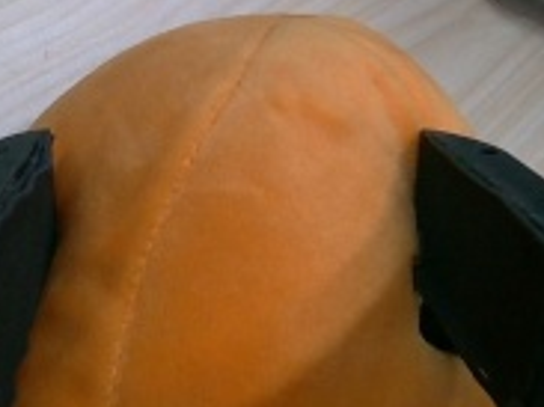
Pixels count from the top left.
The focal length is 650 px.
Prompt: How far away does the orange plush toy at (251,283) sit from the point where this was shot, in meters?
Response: ~0.092 m.

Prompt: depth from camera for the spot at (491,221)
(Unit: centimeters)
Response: ~8.7 cm.

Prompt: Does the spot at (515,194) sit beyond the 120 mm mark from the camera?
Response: No.

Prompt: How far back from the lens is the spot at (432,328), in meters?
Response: ~0.103 m.

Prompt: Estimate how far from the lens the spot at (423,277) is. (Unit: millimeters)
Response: ~103 mm.

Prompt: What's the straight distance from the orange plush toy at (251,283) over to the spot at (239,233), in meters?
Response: ~0.007 m.

